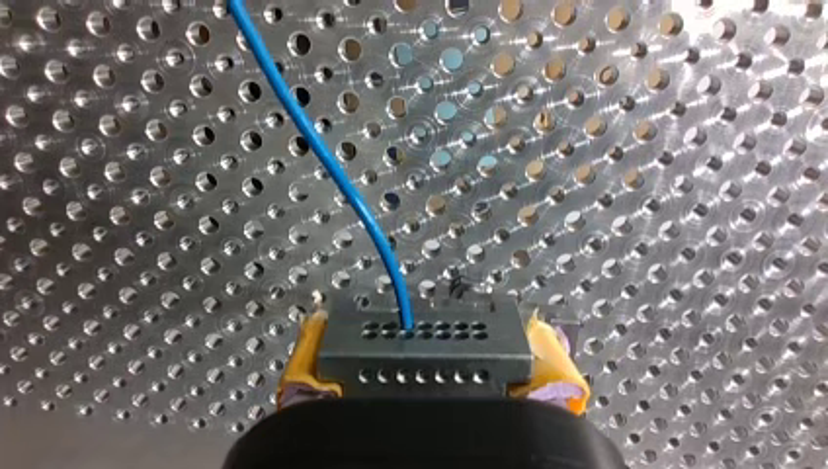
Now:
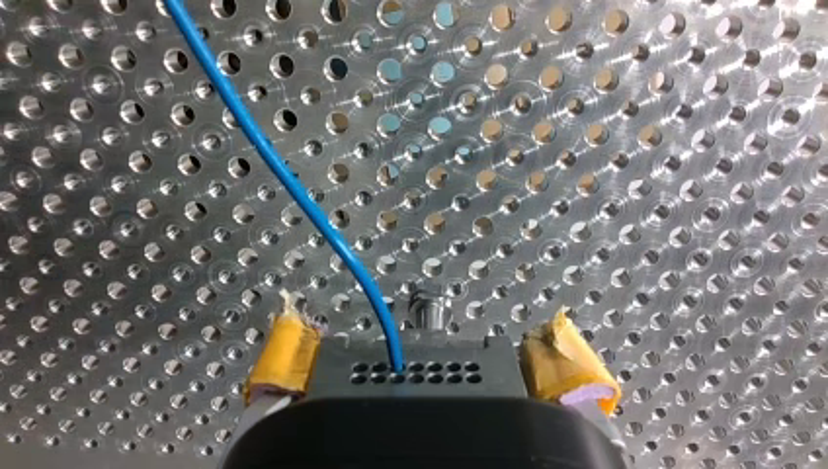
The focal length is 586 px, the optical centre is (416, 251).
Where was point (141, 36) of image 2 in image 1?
[217, 12]
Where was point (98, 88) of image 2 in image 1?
[171, 61]
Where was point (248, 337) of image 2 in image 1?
[291, 314]
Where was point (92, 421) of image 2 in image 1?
[127, 392]
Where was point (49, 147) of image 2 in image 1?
[116, 116]
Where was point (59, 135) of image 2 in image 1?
[127, 105]
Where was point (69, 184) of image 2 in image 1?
[131, 153]
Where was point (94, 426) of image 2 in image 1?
[128, 398]
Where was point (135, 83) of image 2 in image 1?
[207, 59]
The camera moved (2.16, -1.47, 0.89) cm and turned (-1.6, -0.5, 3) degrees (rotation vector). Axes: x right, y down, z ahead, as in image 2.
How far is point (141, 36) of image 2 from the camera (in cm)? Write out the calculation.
Same point in image 1: (217, 12)
Lens distortion: small
With the camera's turn undone = (217, 12) rotated by (1.6, 0.5, -3) degrees = (208, 4)
Shift in x = 208 - 141 = 67 px
Pixels from centre = 208 - 416 = -208 px
Depth = (focal length * move right - pixels from centre * move ahead) / shift = (586 * 2.16 - (-208) * 0.89) / 67 = (1265.76 - (-185.12)) / 67 = 1450.88 / 67 = 21.7 cm
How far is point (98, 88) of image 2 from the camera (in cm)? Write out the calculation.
Same point in image 1: (171, 61)
Lens distortion: small
With the camera's turn undone = (171, 61) rotated by (1.6, 0.5, -3) degrees = (165, 57)
Shift in x = 165 - 98 = 67 px
Pixels from centre = 165 - 416 = -251 px
Depth = (focal length * move right - pixels from centre * move ahead) / shift = (586 * 2.16 - (-251) * 0.89) / 67 = (1265.76 - (-223.39)) / 67 = 1489.15 / 67 = 22.2 cm
